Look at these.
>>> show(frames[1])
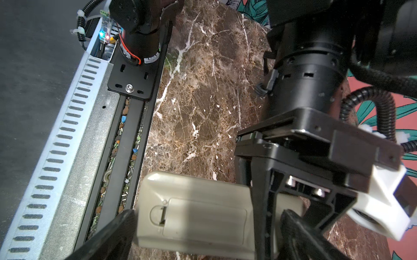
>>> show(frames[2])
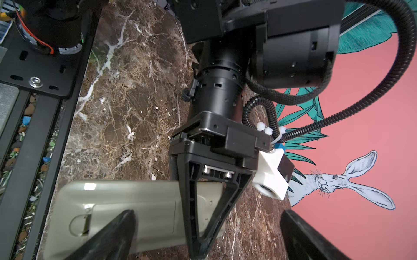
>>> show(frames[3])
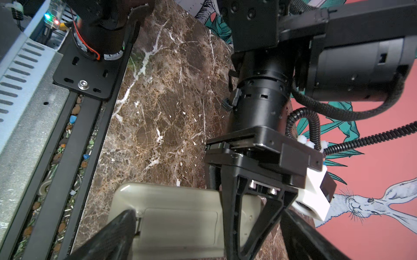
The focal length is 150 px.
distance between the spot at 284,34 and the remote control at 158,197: 15.1 cm.
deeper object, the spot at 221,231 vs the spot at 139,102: The spot at 139,102.
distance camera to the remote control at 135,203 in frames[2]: 10.7 cm.
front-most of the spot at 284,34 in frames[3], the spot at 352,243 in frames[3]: The spot at 284,34 in frames[3].
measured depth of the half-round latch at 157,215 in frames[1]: 9.7 cm.
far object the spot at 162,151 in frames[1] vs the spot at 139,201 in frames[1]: The spot at 162,151 in frames[1].
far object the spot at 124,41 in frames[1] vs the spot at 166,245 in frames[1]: The spot at 124,41 in frames[1].
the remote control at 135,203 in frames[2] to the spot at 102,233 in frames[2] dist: 3.5 cm.
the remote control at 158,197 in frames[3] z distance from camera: 10.4 cm.
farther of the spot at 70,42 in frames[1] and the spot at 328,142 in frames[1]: The spot at 70,42 in frames[1].
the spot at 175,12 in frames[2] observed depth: 11.6 cm.
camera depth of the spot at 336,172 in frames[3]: 56.4 cm.
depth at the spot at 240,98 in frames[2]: 14.5 cm.
